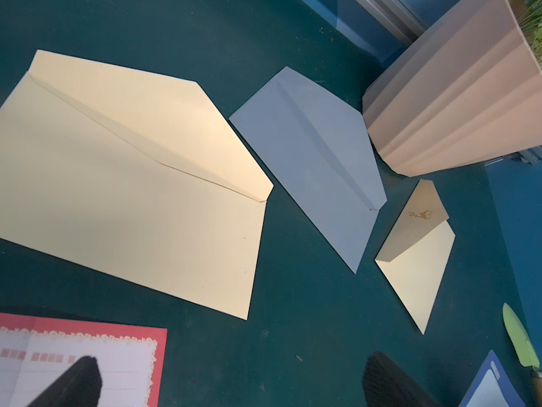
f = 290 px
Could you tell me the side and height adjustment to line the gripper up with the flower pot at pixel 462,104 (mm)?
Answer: 254mm to the right; 29mm up
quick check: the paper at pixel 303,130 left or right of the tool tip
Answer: right
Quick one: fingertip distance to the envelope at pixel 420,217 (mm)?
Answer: 395mm
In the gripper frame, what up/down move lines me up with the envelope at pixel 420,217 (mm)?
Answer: 116mm down
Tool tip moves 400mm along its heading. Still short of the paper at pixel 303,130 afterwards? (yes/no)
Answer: no
